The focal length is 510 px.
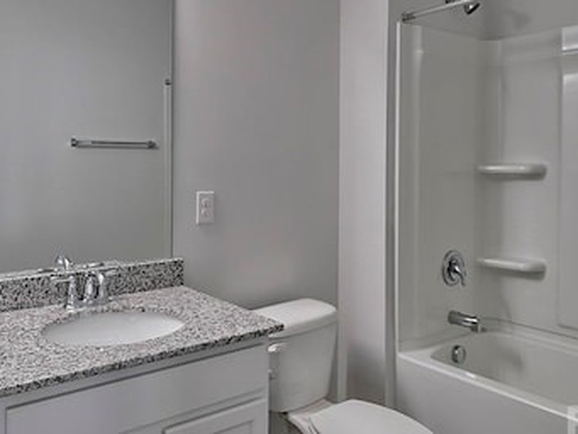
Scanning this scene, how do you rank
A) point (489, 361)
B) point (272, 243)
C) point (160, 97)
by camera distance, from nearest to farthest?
point (160, 97)
point (272, 243)
point (489, 361)

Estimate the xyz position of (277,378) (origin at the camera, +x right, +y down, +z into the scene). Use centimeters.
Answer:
(-5, 58, 189)

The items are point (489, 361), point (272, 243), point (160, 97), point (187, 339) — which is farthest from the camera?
point (489, 361)

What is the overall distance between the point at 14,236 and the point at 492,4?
2405mm

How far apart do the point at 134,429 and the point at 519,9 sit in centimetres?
246

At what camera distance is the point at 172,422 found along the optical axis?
4.04 ft

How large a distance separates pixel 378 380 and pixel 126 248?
4.01 feet

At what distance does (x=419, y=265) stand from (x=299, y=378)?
73cm

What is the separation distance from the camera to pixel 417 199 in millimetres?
2297

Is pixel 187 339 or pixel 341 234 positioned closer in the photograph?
pixel 187 339

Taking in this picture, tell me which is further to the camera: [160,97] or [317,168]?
[317,168]

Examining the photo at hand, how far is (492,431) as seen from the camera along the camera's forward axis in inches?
78.7

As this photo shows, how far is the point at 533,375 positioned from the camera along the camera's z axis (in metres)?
2.50

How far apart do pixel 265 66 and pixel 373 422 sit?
54.1 inches

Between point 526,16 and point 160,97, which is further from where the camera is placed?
point 526,16

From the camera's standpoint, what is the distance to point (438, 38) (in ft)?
7.68

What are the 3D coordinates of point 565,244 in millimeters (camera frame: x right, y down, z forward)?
(1172, 116, 2484)

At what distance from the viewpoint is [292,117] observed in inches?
87.3

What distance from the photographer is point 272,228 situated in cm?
218

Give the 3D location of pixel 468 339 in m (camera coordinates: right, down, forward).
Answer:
(0.78, 0.55, 2.51)

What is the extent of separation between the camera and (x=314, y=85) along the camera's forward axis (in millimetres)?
2286

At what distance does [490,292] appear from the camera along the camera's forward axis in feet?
8.78

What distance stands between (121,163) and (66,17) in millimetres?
503
